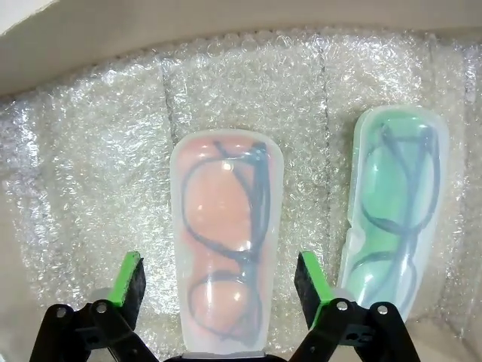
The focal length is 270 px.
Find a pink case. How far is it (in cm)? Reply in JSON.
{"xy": [227, 234], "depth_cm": 16.6}
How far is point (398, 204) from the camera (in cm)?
14.0
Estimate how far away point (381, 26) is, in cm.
13.0
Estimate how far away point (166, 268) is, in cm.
18.4
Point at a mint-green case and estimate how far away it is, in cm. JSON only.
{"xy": [395, 204], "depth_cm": 14.0}
